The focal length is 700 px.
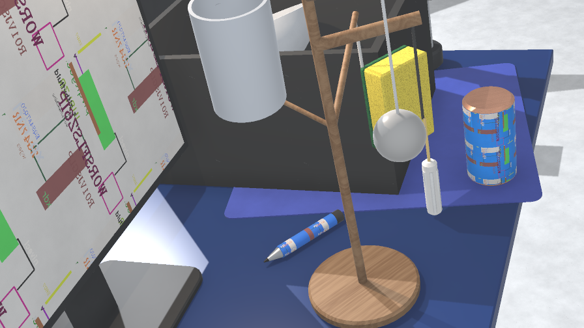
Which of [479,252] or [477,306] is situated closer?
[477,306]

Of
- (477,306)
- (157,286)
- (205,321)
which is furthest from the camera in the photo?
(157,286)

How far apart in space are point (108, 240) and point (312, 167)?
0.305 metres

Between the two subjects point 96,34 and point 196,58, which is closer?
point 96,34

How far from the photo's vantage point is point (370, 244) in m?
0.907

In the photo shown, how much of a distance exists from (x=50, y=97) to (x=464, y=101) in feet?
1.673

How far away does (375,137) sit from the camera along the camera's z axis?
522 mm

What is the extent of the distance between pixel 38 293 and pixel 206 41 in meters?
0.362

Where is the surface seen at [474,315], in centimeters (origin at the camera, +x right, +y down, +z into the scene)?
(20.2, 16.8, 77.4)

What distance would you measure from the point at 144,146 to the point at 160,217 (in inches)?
6.57

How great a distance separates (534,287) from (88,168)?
1.264 metres

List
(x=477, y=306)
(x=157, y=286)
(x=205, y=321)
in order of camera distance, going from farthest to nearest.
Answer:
(x=157, y=286)
(x=205, y=321)
(x=477, y=306)

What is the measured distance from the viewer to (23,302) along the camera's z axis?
2.362 feet

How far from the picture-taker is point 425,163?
2.423 feet

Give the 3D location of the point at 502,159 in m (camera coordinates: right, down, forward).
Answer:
(0.276, -0.006, 0.923)

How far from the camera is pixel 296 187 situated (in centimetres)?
103.3

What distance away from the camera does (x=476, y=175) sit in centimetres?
95.0

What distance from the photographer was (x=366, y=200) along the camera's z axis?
98.1 centimetres

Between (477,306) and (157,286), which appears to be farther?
(157,286)

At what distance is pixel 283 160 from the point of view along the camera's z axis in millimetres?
1010

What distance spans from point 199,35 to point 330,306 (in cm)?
38.8

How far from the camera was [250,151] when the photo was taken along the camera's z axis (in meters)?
1.021

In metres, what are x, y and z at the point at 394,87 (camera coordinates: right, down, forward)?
(0.074, -0.055, 0.503)
